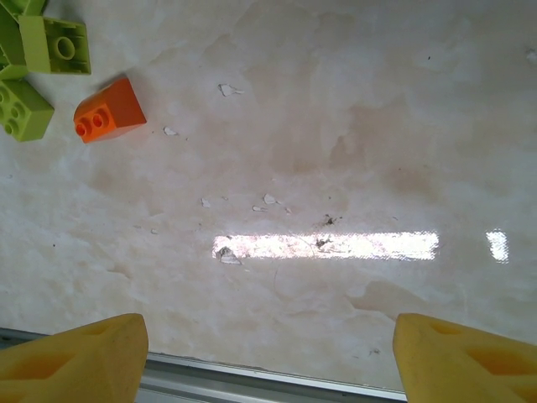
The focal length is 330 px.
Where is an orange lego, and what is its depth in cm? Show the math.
Position in the image: (111, 112)
Endpoints: (75, 128), (136, 99)
Size in pixels = √((136 − 75)² + (128 − 99)²) = 68 px
True size ≈ 4.2 cm
Depth = focal length × true size / size in pixels = 330 × 4.2 / 68 = 20.4 cm
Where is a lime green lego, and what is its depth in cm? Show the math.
Position in the image: (27, 113)
Endpoints: (26, 82), (26, 140)
Size in pixels = 140 − 82 = 58 px
True size ≈ 4.3 cm
Depth = focal length × true size / size in pixels = 330 × 4.3 / 58 = 24.5 cm
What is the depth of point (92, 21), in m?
0.215
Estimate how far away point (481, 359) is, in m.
0.070
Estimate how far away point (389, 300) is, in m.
0.211
